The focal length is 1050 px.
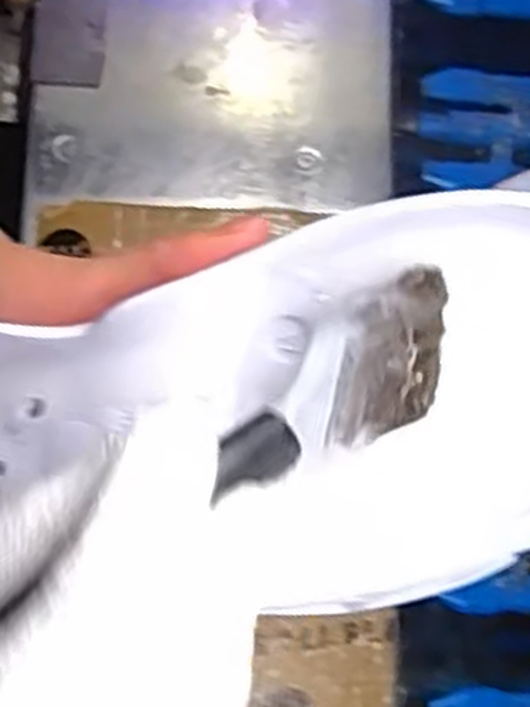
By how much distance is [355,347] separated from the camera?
0.245 metres

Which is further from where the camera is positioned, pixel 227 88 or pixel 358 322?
pixel 227 88

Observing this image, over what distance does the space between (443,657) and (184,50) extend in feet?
1.669

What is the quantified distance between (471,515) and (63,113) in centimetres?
50.9

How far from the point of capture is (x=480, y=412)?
0.253 m

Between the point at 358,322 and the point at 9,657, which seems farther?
the point at 358,322

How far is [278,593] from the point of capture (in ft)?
0.851

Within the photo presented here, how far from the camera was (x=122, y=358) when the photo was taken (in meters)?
0.286

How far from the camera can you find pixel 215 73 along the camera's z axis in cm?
69.3

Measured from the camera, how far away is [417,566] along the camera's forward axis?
0.250 m

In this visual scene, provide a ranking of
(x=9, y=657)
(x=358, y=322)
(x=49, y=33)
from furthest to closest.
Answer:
(x=49, y=33) → (x=358, y=322) → (x=9, y=657)

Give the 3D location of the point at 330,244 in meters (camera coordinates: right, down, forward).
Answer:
(0.016, -0.027, 0.269)

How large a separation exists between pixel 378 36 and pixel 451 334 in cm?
51.0

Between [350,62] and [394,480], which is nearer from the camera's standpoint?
[394,480]

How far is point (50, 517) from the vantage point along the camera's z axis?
218 millimetres

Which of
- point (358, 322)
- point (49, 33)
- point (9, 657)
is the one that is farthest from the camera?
point (49, 33)

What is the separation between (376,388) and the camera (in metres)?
0.256

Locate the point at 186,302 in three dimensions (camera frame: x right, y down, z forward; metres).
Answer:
(-0.021, -0.013, 0.276)

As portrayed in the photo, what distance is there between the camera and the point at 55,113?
2.236 feet

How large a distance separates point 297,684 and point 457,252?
0.401m

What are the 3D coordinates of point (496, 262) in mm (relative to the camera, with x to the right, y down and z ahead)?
(54, -21, 251)

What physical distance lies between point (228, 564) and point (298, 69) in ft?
1.736

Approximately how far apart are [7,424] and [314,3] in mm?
503
